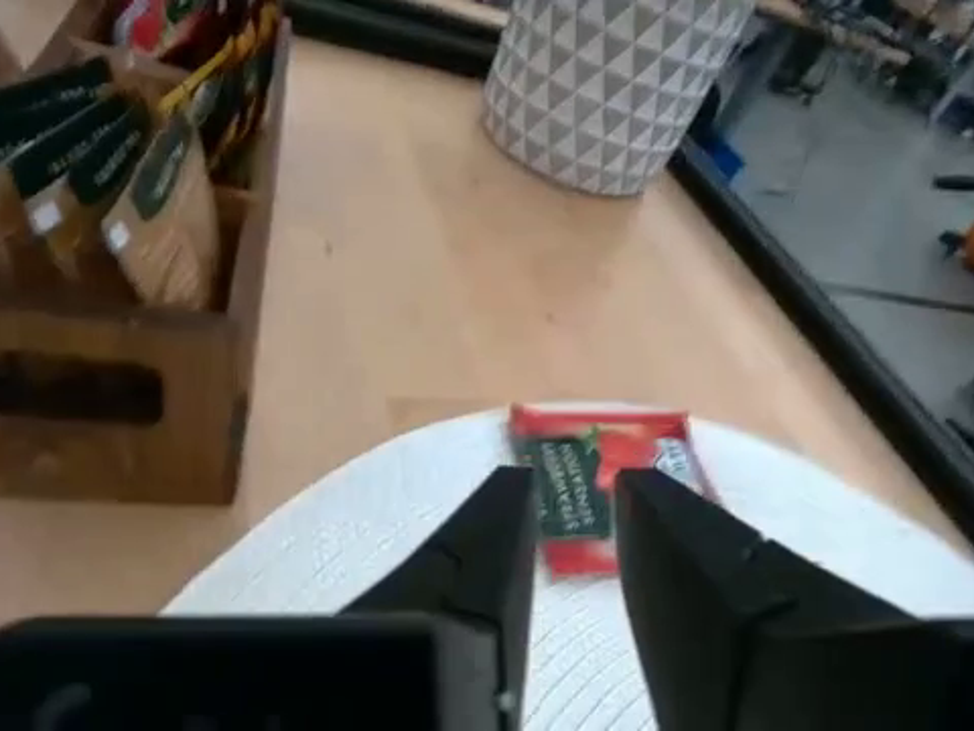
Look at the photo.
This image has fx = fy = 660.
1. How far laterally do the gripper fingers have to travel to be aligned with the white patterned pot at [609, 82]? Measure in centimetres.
4.3 cm right
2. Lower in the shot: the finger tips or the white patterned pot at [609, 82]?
the finger tips
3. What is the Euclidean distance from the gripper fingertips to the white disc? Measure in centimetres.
9.4 cm
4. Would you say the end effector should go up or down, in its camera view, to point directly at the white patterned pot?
up
